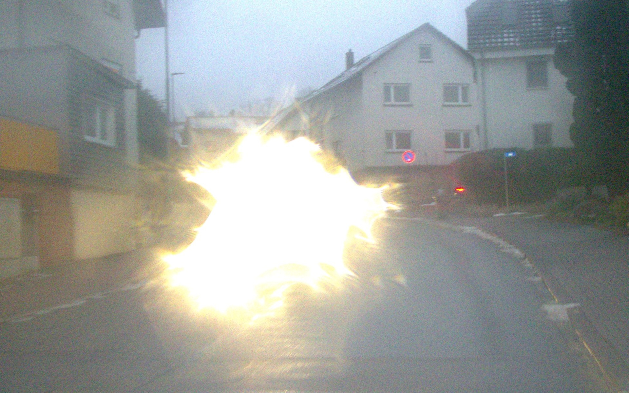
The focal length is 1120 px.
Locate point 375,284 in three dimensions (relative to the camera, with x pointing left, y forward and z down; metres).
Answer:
(-0.92, 16.32, 1.33)

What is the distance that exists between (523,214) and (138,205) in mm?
19697

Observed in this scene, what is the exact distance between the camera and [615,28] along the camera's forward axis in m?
25.7

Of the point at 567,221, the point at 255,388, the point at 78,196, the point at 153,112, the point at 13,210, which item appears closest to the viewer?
the point at 255,388

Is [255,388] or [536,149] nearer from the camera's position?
[255,388]

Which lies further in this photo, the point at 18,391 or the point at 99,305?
the point at 99,305

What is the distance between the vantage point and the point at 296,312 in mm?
13066

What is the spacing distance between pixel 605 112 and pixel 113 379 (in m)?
20.0

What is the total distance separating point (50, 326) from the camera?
1279cm

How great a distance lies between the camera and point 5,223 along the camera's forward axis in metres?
18.5

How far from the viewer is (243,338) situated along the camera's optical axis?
11.2 metres

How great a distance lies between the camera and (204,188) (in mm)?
39735

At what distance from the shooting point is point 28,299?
15.7 meters

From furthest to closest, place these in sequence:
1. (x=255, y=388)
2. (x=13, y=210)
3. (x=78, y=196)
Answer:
(x=78, y=196), (x=13, y=210), (x=255, y=388)

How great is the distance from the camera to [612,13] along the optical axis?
2556 cm

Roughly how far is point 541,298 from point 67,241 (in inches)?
434

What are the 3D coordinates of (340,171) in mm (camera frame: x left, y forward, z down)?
(-1748, 70276, -1287)

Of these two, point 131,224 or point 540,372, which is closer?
point 540,372

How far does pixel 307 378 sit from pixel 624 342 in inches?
120

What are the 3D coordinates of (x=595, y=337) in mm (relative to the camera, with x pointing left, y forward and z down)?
(-2650, 10494, 1346)

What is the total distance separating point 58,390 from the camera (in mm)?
8583

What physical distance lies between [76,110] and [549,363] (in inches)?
631

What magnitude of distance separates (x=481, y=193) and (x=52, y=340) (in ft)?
116
